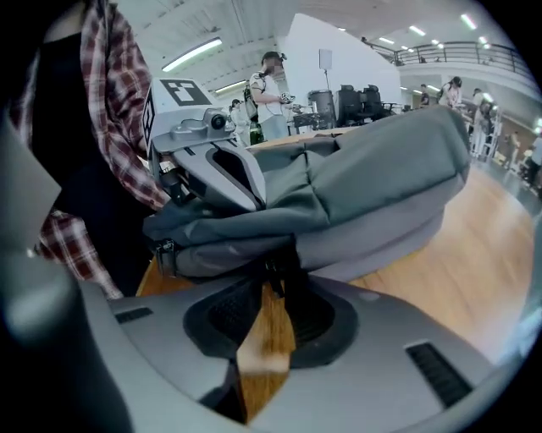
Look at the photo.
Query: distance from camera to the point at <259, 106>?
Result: The camera is 118.2 centimeters from the point at <259, 106>.
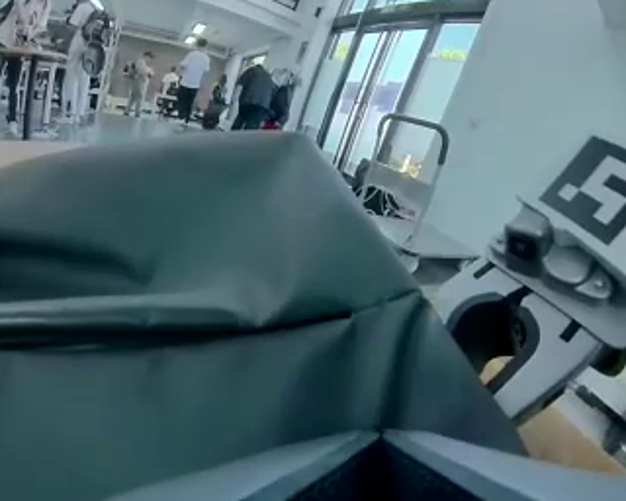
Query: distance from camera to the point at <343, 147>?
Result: The camera is 466.8 centimeters from the point at <343, 147>.
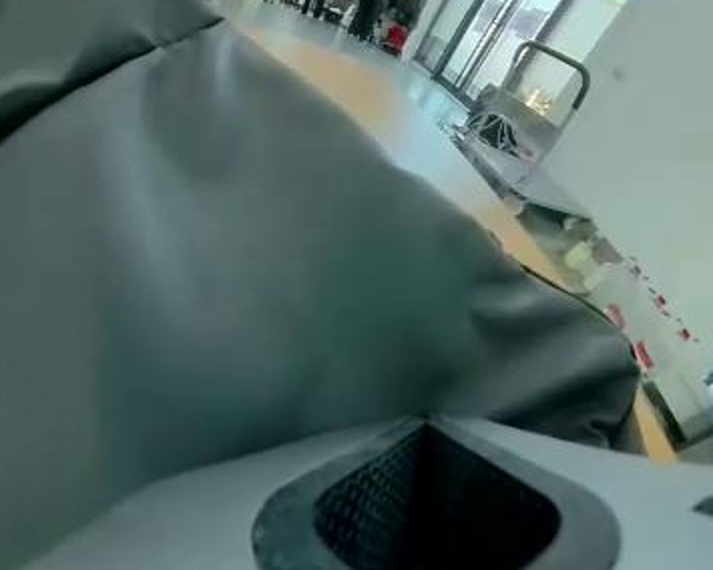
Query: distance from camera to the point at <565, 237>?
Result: The camera is 183.0 centimeters from the point at <565, 237>.
